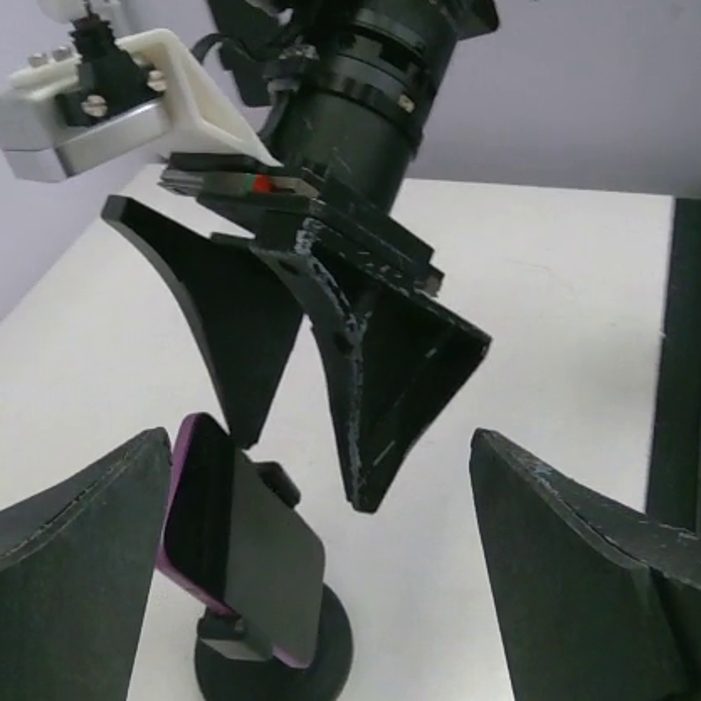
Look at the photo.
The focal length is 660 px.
the phone at (239, 550) left or right of hand: left
